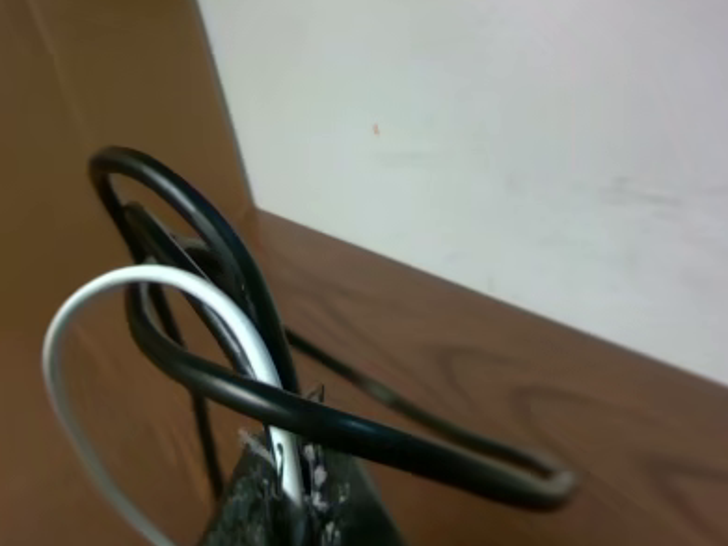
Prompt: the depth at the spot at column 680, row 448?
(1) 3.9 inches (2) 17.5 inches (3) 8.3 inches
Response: (2)

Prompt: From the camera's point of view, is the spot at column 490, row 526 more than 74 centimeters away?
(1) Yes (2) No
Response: (2)

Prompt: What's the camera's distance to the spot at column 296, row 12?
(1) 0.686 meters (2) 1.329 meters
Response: (1)

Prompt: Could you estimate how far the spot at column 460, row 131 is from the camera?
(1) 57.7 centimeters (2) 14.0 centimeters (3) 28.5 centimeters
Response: (1)

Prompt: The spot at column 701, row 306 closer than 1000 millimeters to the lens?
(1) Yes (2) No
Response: (1)

